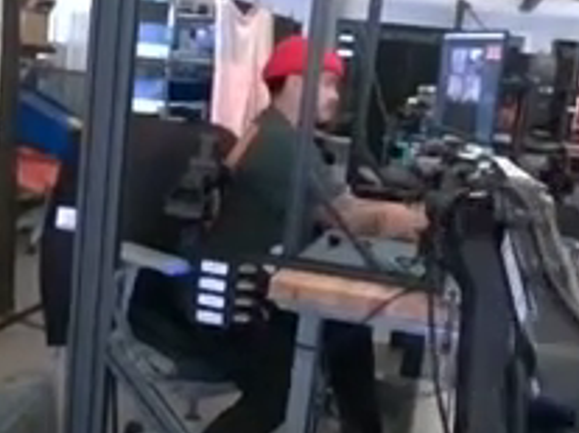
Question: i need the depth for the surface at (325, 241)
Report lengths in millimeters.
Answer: 2297 mm

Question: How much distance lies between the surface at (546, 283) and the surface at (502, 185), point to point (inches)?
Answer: 3.7 in

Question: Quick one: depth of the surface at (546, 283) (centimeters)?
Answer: 65.9 cm

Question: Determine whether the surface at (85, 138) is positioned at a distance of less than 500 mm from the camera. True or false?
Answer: false

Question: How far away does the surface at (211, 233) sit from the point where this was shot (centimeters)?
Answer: 223.4 cm

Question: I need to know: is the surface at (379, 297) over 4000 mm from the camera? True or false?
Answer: false

